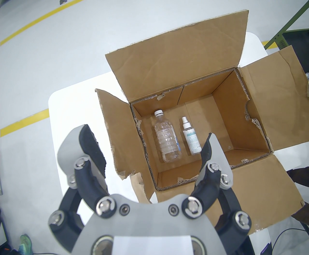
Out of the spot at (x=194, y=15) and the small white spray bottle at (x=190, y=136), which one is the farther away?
the spot at (x=194, y=15)

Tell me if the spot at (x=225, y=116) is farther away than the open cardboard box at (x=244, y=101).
yes

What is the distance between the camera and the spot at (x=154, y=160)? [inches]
about 16.3 inches

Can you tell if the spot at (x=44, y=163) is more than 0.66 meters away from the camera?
yes

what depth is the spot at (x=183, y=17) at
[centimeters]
about 118.0 centimeters

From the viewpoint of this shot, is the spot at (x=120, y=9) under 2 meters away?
yes

